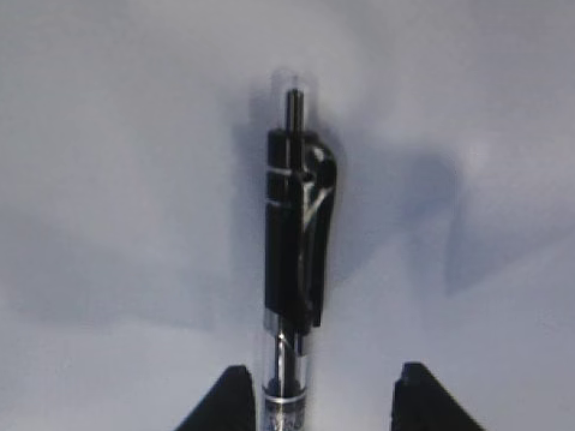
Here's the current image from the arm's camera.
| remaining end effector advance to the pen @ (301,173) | 3.1 cm |
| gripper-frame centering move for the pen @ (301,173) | left 0.4 cm, then up 3.5 cm |
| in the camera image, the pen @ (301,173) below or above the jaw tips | above |
